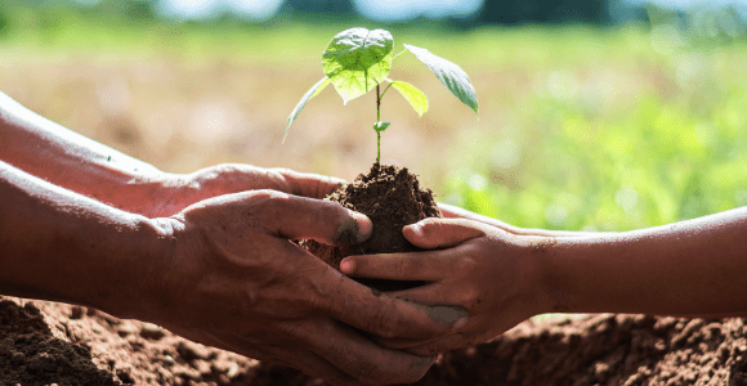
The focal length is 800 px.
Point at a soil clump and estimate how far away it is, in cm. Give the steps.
Position in the image: (385, 215)
Endpoints: (338, 269), (410, 173)
Span in pixels = sqrt((410 - 338)**2 + (269 - 173)**2) = 120 px
Actual span ~ 8.0 cm
Distance from the camera = focal length * actual span / span in pixels = 800 * 8.0 / 120 = 53.3 cm
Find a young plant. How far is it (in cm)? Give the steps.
Position in the image: (374, 67)
Endpoints: (322, 67), (472, 85)
Span in pixels = sqrt((472 - 322)**2 + (85 - 67)**2) = 151 px
Actual span ~ 9.4 cm
Distance from the camera = focal length * actual span / span in pixels = 800 * 9.4 / 151 = 49.8 cm
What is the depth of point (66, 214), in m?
0.436
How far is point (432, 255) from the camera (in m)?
0.487
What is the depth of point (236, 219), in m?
0.461
